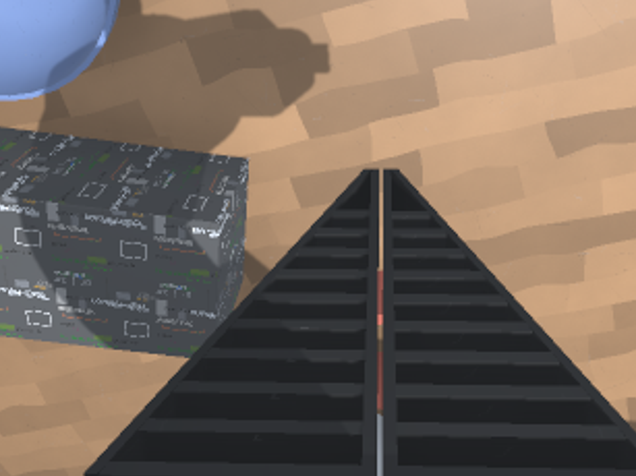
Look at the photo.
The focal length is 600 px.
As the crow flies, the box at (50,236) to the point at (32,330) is 0.075m.
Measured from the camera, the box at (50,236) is 0.363m away.
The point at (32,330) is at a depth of 0.405m.
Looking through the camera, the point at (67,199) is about 0.353m away.
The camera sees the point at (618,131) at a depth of 0.374m.
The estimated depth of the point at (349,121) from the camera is 0.390m.
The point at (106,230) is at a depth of 0.357m.
